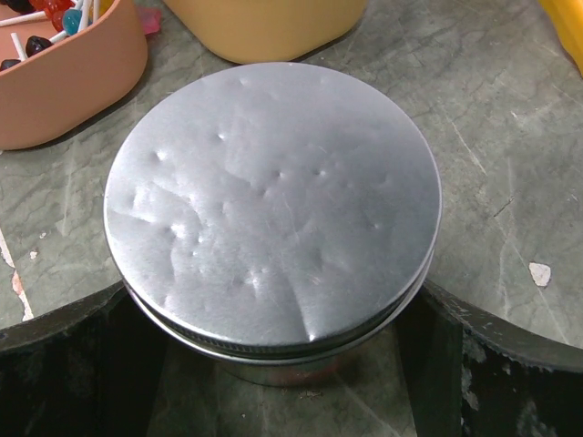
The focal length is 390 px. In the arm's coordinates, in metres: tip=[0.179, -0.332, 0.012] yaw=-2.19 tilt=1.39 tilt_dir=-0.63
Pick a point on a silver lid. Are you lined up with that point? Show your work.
Silver lid: pixel (272, 190)
Going straight down, the gripper lands at: (286, 267)
Offset right in the image ~ -0.004 m
Offset up in the image ~ -0.007 m (measured parallel to the ground, though from here the point appears above the landing spot)
Image right, in the arm's axes = (cos(yaw), sin(yaw)) = (cos(-2.19), sin(-2.19)) = (-0.580, -0.814)
Image up, in the arm's axes = (-sin(yaw), cos(yaw)) = (0.814, -0.580)
Move = offset right * image right + offset up * image up = -0.004 * (-0.580, -0.814) + (-0.007) * (0.814, -0.580) = (-0.003, 0.007) m
New position = tip + move = (0.179, -0.332) + (-0.003, 0.007) = (0.176, -0.325) m
Length of the move = sqrt((-0.003)**2 + 0.007**2) = 0.008 m
Lined up (within 0.02 m)? 0.008 < 0.02, so yes
